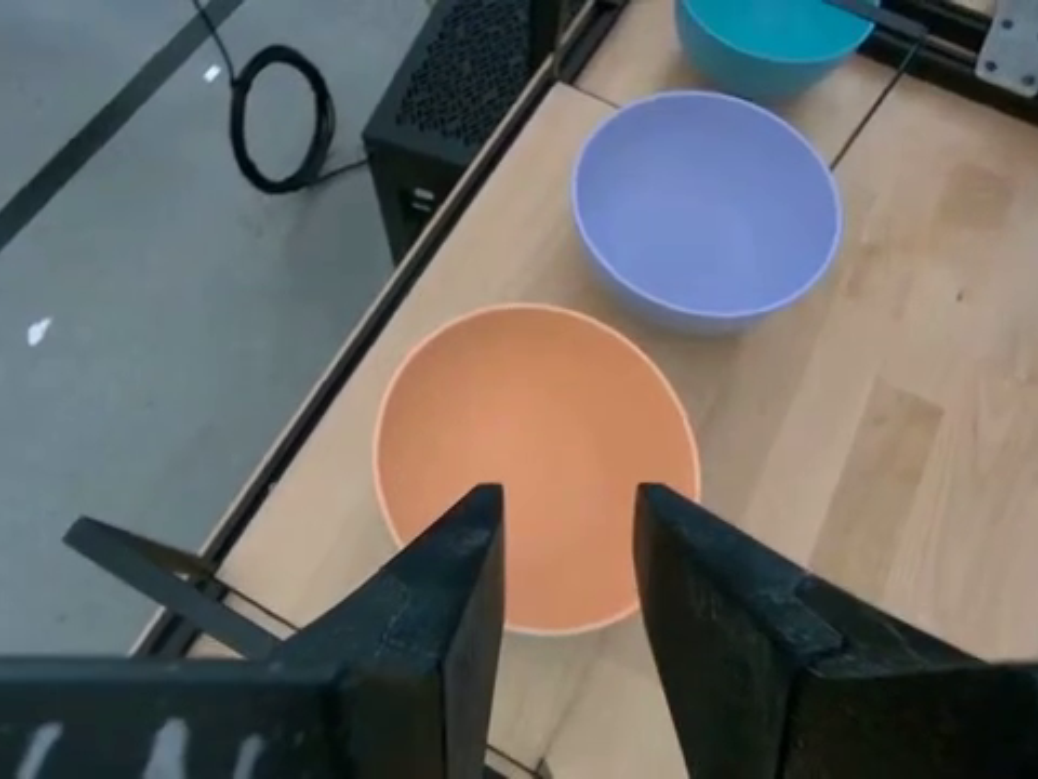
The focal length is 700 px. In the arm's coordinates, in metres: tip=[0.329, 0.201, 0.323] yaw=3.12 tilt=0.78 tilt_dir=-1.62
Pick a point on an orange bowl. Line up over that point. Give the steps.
Orange bowl: pixel (539, 459)
Spot straight below the gripper: (530, 636)
Error right in the picture ≈ 0.009 m
Error up in the picture ≈ 0.093 m
Picture right, in the arm's axes = (cos(yaw), sin(yaw)) = (cos(3.12), sin(3.12)) = (-1.000, 0.022)
Picture up, in the arm's axes = (-sin(yaw), cos(yaw)) = (-0.022, -1.000)
Move = error right · picture right + error up · picture up = 0.009 · (-1.000, 0.022) + 0.093 · (-0.022, -1.000) = (-0.011, -0.093) m
Goal = tip + move = (0.329, 0.201) + (-0.011, -0.093) = (0.318, 0.108) m
Distance to move = √((-0.011)² + (-0.093)²) = 0.094 m
Already lined up (within 0.02 m)? 0.094 ≥ 0.02, so no
